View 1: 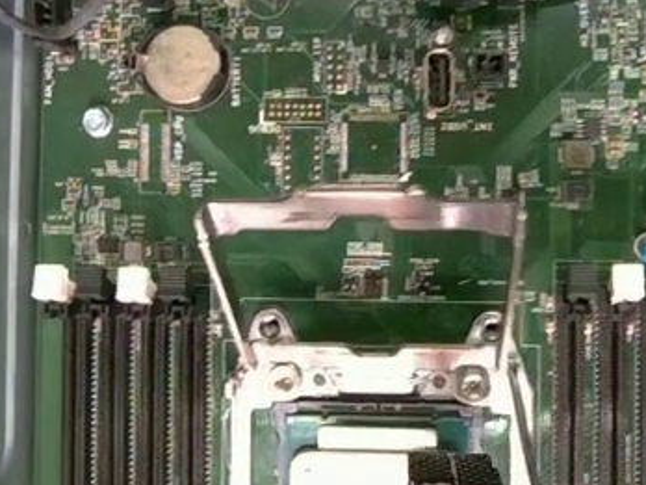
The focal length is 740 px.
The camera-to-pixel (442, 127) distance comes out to 18.2 centimeters.
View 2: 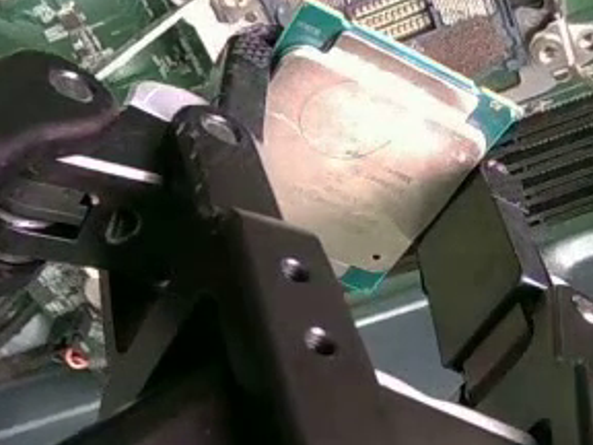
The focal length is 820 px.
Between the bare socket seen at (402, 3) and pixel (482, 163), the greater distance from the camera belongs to the bare socket seen at (402, 3).
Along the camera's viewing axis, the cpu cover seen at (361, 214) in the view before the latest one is 18.6 centimeters out.
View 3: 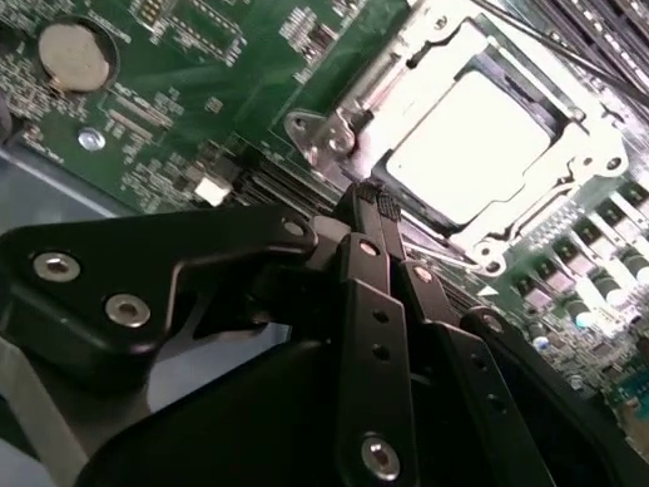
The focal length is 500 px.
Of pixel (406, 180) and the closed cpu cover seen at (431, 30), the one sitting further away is pixel (406, 180).
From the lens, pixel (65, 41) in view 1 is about 19.4 centimeters away.
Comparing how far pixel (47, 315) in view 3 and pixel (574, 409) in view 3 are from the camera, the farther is pixel (574, 409) in view 3.
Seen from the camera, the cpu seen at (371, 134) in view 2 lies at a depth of 14.9 centimeters.
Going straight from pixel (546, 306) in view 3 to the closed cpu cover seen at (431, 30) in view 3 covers 12.6 centimeters.
